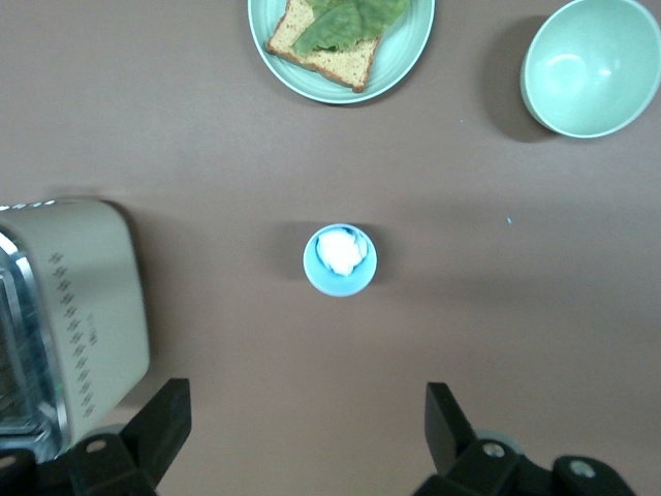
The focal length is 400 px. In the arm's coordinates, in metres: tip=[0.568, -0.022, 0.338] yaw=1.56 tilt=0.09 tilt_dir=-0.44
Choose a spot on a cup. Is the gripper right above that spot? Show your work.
Cup: at (341, 260)
Going straight down, the gripper lands at: (335, 260)
Gap right in the image ≈ 0.007 m
Gap up in the image ≈ -0.001 m
Image right, in the arm's axes = (cos(yaw), sin(yaw)) = (cos(1.56), sin(1.56)) = (0.011, 1.000)
Image up, in the arm's axes = (-sin(yaw), cos(yaw)) = (-1.000, 0.011)
Move = gap right × image right + gap up × image up = 0.007 × (0.011, 1.000) + (-0.001) × (-1.000, 0.011) = (0.001, 0.007) m
Target = tip + move = (0.568, -0.022) + (0.001, 0.007) = (0.569, -0.015) m
Length of the move = √(0.001² + 0.007²) = 0.007 m
Lined up (within 0.02 m)? 0.007 < 0.02, so yes
